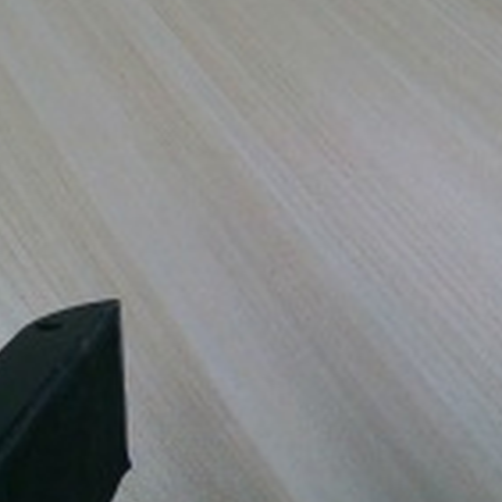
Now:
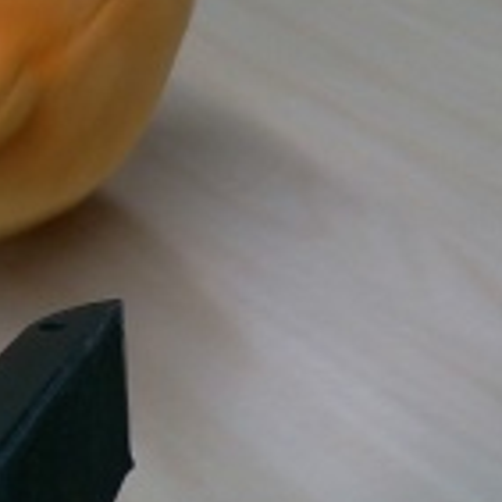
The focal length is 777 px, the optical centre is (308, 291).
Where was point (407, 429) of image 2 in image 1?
out of view
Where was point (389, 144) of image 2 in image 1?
out of view
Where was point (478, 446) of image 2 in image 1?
out of view
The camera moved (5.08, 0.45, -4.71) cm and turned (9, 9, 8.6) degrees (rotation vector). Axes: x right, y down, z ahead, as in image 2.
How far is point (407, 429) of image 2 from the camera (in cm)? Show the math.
In image 1: out of view, so can't triangulate
Depth by eye ≈ 18.8 cm
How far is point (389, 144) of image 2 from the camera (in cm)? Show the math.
In image 1: out of view, so can't triangulate
Depth by eye ≈ 26.6 cm
